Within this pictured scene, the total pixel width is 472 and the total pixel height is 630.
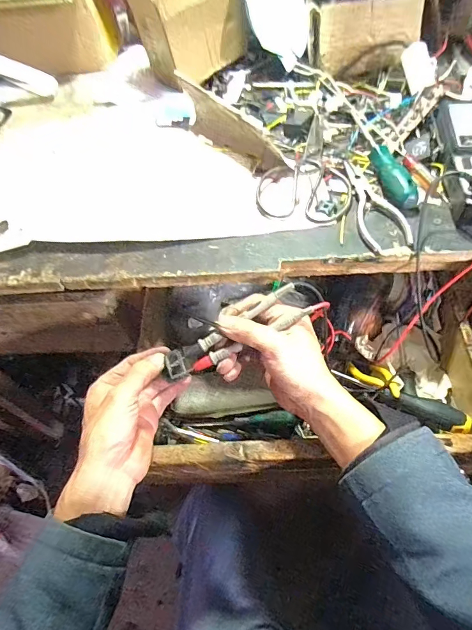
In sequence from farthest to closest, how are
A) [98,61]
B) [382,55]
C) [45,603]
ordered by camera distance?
[98,61] → [382,55] → [45,603]

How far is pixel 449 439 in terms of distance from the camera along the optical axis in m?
0.368

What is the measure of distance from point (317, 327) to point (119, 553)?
1.147ft

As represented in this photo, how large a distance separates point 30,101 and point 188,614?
83.5cm

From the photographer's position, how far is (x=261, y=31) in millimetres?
565

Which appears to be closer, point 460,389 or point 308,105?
point 460,389

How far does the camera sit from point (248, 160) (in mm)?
522

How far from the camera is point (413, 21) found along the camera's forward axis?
1.727 feet

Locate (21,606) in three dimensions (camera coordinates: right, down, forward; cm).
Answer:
(-16.7, 22.7, 29.5)

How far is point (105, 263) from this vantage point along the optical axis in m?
0.434

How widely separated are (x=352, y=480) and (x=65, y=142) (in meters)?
0.619

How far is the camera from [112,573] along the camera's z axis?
1.066 feet

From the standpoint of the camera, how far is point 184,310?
0.559 meters

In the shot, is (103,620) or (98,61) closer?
(103,620)

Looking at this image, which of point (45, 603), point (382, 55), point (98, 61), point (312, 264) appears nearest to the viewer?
point (45, 603)

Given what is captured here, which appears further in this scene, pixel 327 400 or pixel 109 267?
pixel 109 267

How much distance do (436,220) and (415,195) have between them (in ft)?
0.118

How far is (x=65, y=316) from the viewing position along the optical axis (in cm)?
53.8

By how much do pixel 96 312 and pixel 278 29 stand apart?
1.638ft

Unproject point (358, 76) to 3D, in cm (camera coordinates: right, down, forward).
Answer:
(18.7, -36.3, 58.8)

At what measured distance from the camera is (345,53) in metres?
0.558

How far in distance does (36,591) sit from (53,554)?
2.8cm

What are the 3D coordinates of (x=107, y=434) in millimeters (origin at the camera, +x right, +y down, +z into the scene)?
(-114, 107, 340)
